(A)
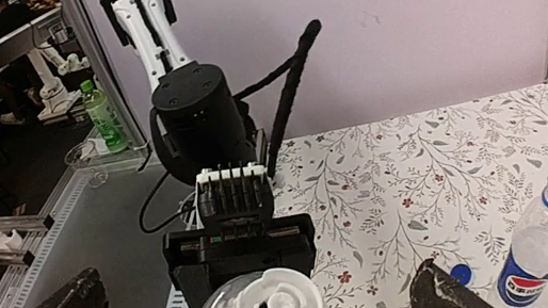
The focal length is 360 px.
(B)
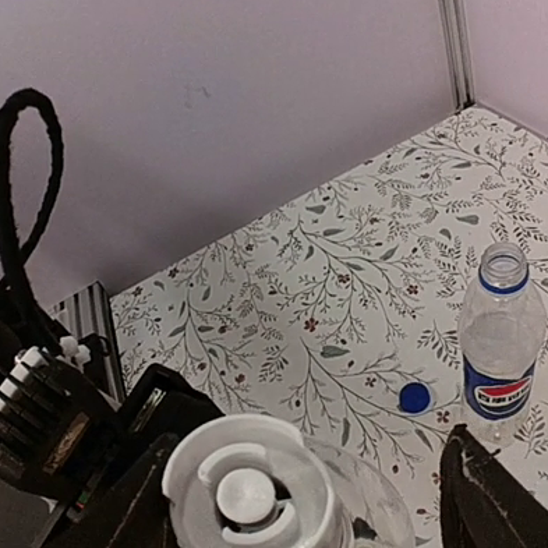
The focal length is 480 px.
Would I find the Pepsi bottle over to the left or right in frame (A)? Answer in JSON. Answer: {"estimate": "right"}
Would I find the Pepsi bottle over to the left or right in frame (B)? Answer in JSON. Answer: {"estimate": "right"}
